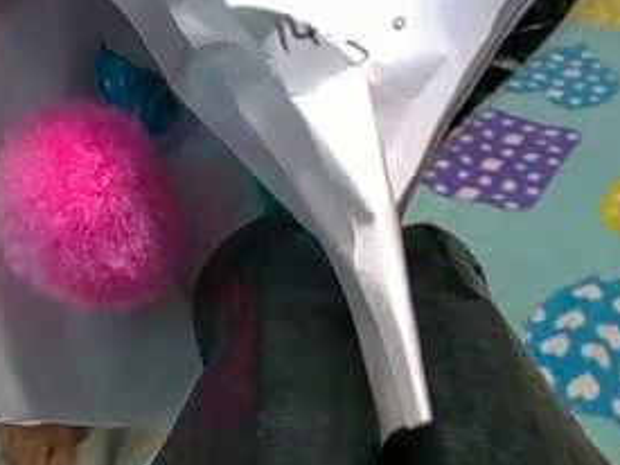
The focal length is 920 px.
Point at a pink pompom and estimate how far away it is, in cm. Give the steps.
Pixel: (86, 204)
Opposite edges: (86, 100), (86, 308)
Apparent span = 308 - 100 = 208 px
True span ≈ 2.3 cm
Depth = focal length * true span / apparent span = 920 * 2.3 / 208 = 10.2 cm
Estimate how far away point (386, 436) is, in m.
0.063
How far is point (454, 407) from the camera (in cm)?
6.2
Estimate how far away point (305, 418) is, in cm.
6.0
